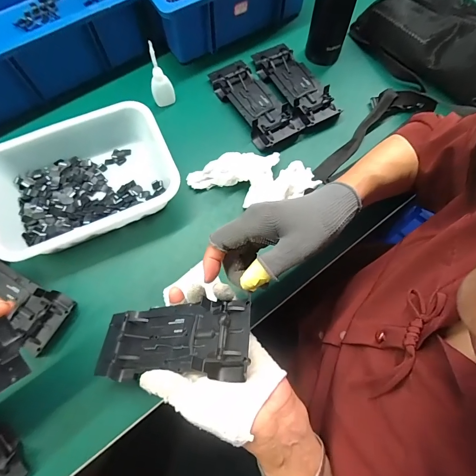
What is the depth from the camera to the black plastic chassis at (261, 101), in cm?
52.1
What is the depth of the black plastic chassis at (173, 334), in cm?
31.7
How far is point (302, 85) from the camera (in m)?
0.52
